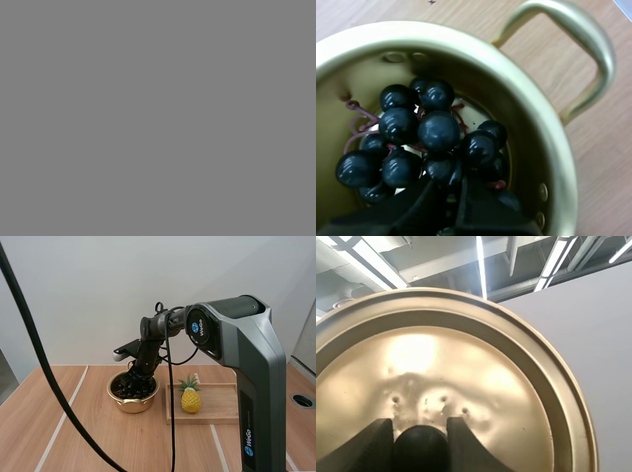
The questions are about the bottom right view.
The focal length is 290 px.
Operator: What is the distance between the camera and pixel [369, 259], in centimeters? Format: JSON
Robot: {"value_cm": 249}
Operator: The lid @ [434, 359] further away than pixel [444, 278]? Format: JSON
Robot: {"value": false}
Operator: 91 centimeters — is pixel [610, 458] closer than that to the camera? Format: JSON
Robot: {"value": true}
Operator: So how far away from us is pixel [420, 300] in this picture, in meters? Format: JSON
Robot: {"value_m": 0.15}
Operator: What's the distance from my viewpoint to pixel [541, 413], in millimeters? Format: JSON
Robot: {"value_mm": 146}
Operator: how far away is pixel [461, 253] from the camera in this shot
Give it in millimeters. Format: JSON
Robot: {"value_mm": 3525}
